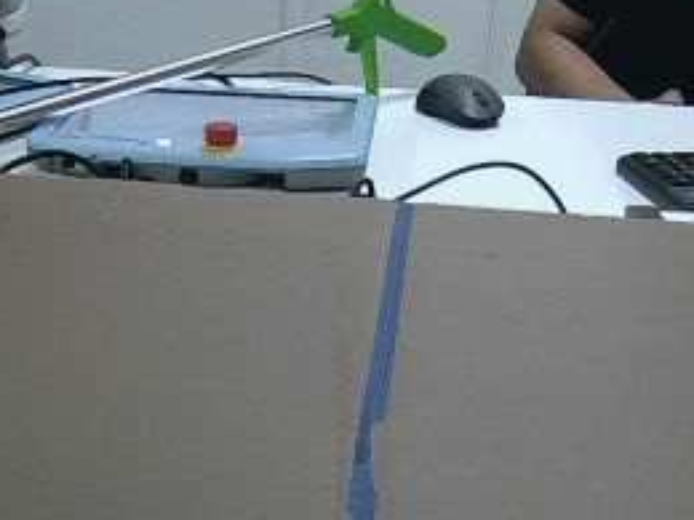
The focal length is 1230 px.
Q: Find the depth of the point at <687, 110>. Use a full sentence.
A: The camera sees the point at <687, 110> at a depth of 139.5 cm.
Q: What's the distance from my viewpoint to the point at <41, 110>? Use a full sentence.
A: The distance between the lens and the point at <41, 110> is 110.7 cm.
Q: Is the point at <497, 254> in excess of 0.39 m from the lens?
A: yes
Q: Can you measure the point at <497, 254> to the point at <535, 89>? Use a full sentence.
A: The segment joining the point at <497, 254> and the point at <535, 89> has a length of 109.6 cm.
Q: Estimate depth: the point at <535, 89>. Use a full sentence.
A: The point at <535, 89> sits 172.8 cm from the camera.
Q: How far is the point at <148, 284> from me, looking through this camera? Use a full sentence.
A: From the viewpoint of this photo, the point at <148, 284> is 60.6 cm away.
